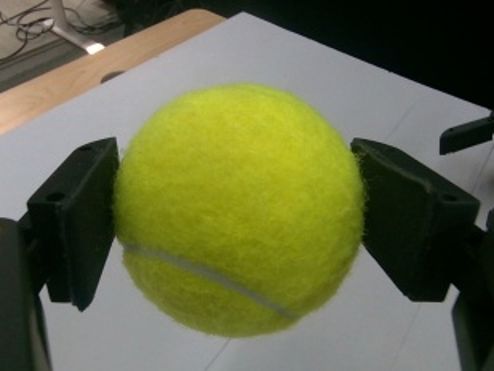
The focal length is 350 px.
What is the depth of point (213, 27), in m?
0.523
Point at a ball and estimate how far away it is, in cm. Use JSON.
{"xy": [239, 210], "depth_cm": 8.0}
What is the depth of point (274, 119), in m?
0.087
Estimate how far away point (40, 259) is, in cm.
7.8
